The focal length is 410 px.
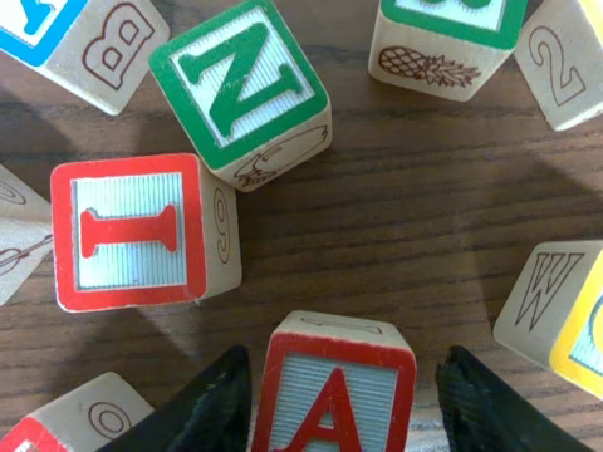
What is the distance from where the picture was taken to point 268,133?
0.278ft

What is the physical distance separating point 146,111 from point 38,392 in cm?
8.1

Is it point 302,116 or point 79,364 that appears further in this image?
point 79,364

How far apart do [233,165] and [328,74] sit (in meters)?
0.05

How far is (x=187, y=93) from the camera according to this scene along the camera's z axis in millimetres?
86

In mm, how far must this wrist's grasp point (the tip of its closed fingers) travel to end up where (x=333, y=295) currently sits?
22

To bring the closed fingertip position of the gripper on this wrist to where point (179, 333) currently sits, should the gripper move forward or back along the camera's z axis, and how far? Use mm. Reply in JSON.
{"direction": "forward", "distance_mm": 19}

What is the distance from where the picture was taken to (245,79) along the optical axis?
85 mm

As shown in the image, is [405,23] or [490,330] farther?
[490,330]

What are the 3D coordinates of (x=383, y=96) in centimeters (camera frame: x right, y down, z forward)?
(2.3, -3.7, 11.3)

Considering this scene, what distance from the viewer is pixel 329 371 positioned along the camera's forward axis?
0.08 meters

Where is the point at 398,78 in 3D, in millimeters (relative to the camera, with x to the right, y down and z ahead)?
(26, -40, 108)

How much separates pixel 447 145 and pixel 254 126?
0.06 meters

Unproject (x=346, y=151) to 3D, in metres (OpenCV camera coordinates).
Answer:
(0.013, -0.021, 0.113)

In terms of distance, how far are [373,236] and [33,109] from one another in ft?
0.33

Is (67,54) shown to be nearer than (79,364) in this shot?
Yes

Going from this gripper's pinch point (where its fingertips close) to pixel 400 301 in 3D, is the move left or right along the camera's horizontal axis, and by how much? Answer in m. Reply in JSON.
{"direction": "right", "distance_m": 0.018}

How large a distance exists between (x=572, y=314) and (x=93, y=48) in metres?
0.12

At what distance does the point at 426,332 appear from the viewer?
108 mm

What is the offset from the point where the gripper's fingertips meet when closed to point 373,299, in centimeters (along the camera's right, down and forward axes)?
(1.1, -1.4, 1.5)

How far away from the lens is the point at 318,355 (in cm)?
7.9

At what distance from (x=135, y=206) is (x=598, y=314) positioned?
0.10 metres

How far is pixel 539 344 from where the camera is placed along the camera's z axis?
8.1 centimetres

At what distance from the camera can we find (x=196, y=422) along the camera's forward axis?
65mm

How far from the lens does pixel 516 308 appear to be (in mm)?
98
